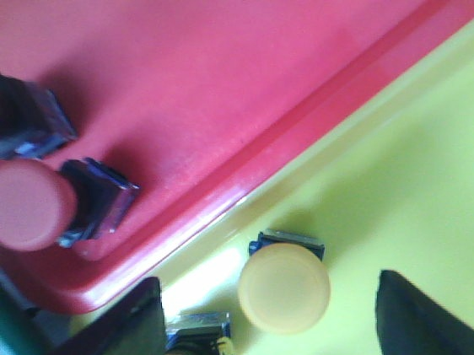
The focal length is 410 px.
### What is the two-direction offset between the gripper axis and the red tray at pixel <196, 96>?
45 mm left, 39 mm up

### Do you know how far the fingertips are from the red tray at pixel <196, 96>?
About 156 mm

